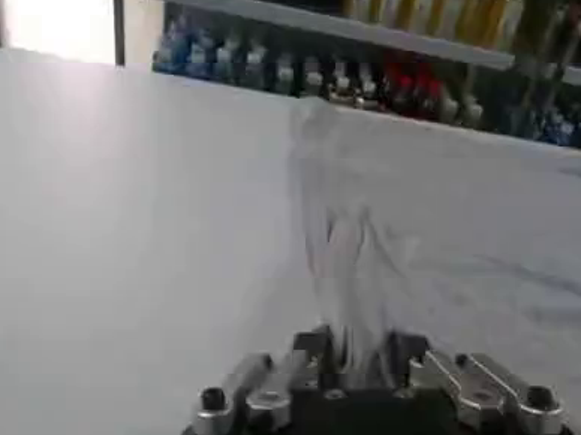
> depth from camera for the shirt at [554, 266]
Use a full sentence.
From the lens, the shirt at [554, 266] is about 11.5 inches away.
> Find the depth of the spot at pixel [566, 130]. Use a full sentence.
Measured from the camera, the spot at pixel [566, 130] is 49.8 inches away.
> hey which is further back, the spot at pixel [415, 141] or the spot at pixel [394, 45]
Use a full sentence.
Checking the spot at pixel [415, 141] against the spot at pixel [394, 45], the farther from the camera turns out to be the spot at pixel [394, 45].
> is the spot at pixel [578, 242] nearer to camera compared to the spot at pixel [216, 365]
No
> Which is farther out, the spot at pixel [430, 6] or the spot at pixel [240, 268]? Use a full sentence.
Comparing the spot at pixel [240, 268] and the spot at pixel [430, 6], the more distant object is the spot at pixel [430, 6].
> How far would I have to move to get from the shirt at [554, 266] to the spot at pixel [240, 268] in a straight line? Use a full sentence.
distance from the shirt at [554, 266] to the spot at pixel [240, 268] is roughly 7.6 inches
